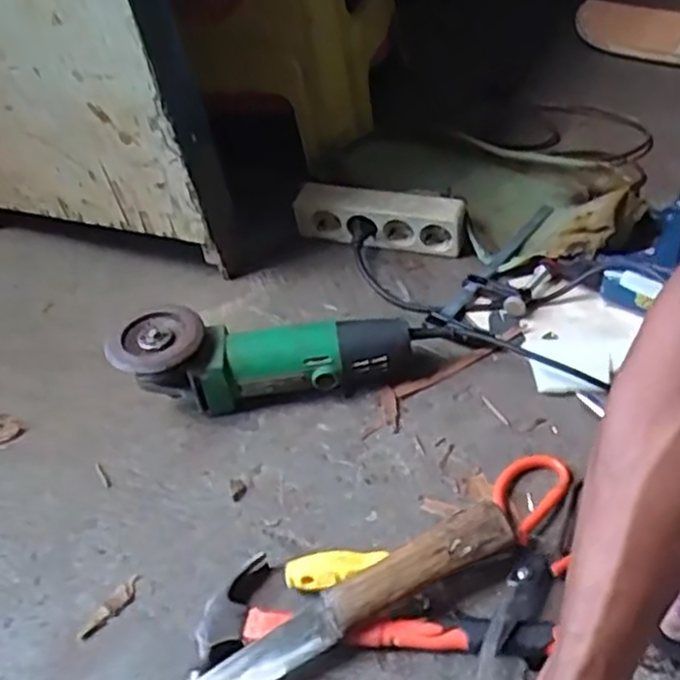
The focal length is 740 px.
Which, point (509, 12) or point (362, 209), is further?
point (509, 12)

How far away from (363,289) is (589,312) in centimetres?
23.9

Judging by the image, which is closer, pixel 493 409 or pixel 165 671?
pixel 165 671

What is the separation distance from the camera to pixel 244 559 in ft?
1.972

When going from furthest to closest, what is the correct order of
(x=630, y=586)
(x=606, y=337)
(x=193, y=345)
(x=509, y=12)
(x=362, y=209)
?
(x=509, y=12) > (x=362, y=209) > (x=606, y=337) > (x=193, y=345) > (x=630, y=586)

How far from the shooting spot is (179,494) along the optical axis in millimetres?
650

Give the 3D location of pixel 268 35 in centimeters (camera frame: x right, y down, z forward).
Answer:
(-8.9, -38.3, 93.1)

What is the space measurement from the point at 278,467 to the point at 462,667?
0.228 metres

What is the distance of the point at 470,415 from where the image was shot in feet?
2.233

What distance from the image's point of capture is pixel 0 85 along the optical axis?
744mm

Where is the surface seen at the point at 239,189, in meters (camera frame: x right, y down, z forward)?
(-0.110, -0.168, 0.833)

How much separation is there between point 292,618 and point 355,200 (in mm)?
470

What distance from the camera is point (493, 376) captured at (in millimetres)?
706

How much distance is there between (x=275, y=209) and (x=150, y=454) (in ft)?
1.053

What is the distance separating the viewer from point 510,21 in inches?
48.48

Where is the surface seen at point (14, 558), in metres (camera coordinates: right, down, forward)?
(-0.259, 0.174, 0.625)

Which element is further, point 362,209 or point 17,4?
point 362,209

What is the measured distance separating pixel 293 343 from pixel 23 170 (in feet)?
1.260

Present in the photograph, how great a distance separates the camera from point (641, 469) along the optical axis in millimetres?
388

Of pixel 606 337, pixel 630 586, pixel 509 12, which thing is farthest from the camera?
pixel 509 12

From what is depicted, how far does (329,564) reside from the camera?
1.843ft

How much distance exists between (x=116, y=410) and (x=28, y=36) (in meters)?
0.347

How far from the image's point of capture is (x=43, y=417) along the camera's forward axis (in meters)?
0.735
